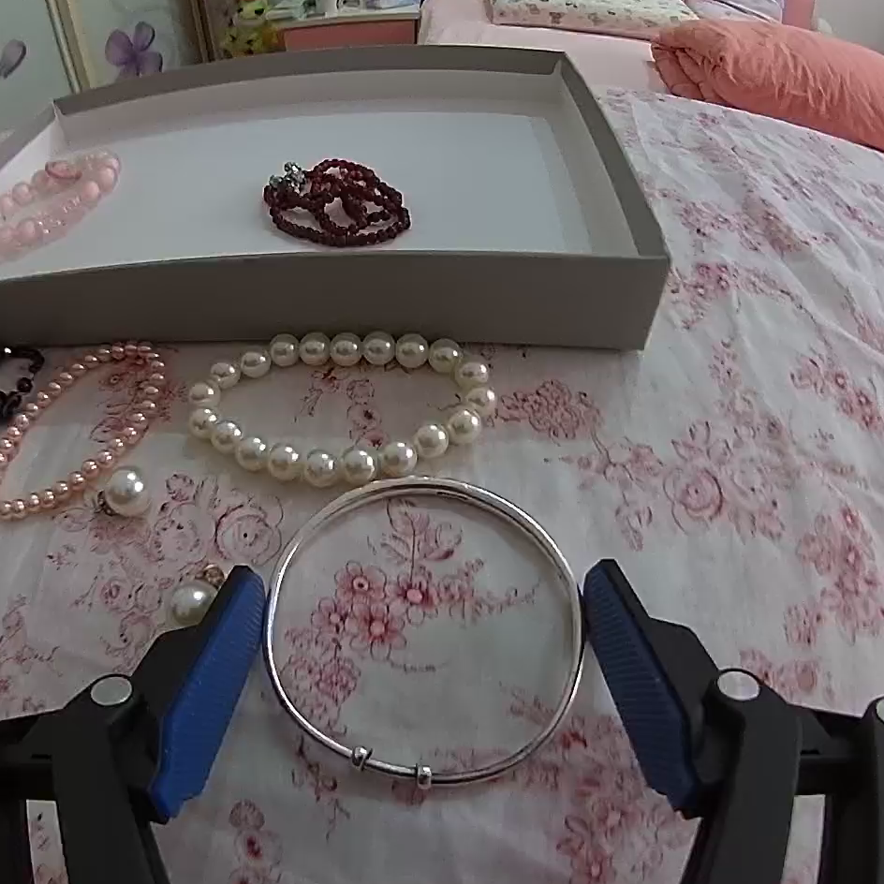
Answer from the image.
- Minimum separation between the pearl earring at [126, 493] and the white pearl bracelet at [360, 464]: 0.019 m
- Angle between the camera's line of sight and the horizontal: 54°
